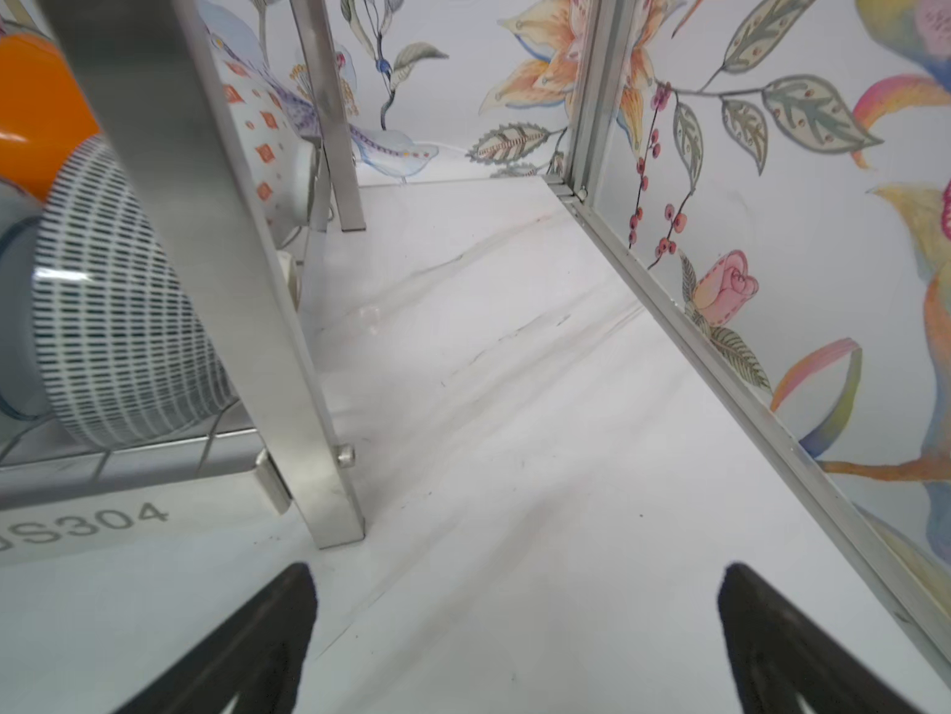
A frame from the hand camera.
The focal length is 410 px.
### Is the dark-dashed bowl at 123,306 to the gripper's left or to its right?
left

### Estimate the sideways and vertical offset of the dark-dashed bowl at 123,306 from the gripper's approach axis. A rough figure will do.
13 centimeters left, 4 centimeters up

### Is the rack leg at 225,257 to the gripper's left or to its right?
left

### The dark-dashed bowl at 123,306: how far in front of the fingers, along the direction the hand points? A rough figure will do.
6 centimeters

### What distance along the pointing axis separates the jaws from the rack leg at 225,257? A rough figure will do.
3 centimeters

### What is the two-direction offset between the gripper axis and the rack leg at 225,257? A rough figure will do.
7 centimeters left, 6 centimeters up

